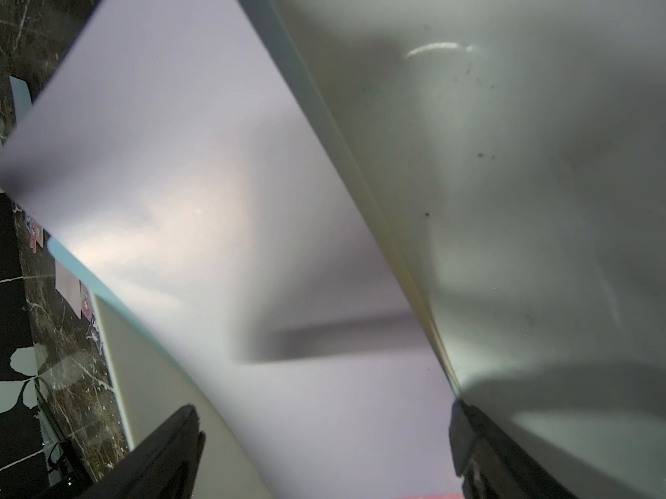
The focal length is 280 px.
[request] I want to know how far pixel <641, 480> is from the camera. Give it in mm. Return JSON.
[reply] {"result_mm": 77}
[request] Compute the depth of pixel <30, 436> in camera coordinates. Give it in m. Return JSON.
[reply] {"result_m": 0.610}
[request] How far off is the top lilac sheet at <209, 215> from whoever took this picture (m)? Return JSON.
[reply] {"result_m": 0.087}
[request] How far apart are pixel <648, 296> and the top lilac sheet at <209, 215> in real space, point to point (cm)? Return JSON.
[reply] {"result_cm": 12.0}
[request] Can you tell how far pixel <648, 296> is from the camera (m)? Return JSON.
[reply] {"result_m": 0.071}
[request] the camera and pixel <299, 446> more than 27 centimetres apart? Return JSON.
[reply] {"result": false}
